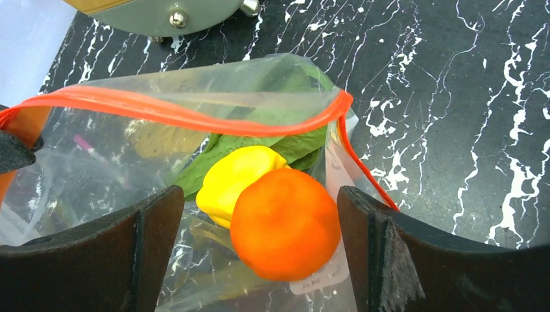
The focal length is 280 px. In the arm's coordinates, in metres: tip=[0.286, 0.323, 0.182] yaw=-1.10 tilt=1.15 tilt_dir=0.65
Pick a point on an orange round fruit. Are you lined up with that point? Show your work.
Orange round fruit: pixel (285, 222)
Where the gripper would land, going straight down: (274, 195)
Offset right in the image ~ 0.007 m
Offset up in the image ~ -0.016 m
Image right, in the arm's axes = (cos(yaw), sin(yaw)) = (cos(-1.10), sin(-1.10)) = (0.454, -0.891)
Image up, in the arm's axes = (-sin(yaw), cos(yaw)) = (0.891, 0.454)
Move = offset right * image right + offset up * image up = 0.007 * (0.454, -0.891) + (-0.016) * (0.891, 0.454) = (-0.011, -0.014) m
Target = tip + move = (0.286, 0.323) + (-0.011, -0.014) = (0.275, 0.309) m
Distance to move = sqrt((-0.011)**2 + (-0.014)**2) = 0.018 m
Lined up (within 0.02 m)? 0.018 < 0.02, so yes
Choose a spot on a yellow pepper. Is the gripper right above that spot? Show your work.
Yellow pepper: pixel (253, 160)
Where the gripper would land, going straight down: (274, 195)
Offset right in the image ~ -0.036 m
Offset up in the image ~ 0.035 m
Image right, in the arm's axes = (cos(yaw), sin(yaw)) = (cos(-1.10), sin(-1.10)) = (0.454, -0.891)
Image up, in the arm's axes = (-sin(yaw), cos(yaw)) = (0.891, 0.454)
Move = offset right * image right + offset up * image up = -0.036 * (0.454, -0.891) + 0.035 * (0.891, 0.454) = (0.015, 0.048) m
Target = tip + move = (0.286, 0.323) + (0.015, 0.048) = (0.301, 0.371) m
Distance to move = sqrt(0.015**2 + 0.048**2) = 0.050 m
Lined up (within 0.02 m)? 0.050 >= 0.02, so no
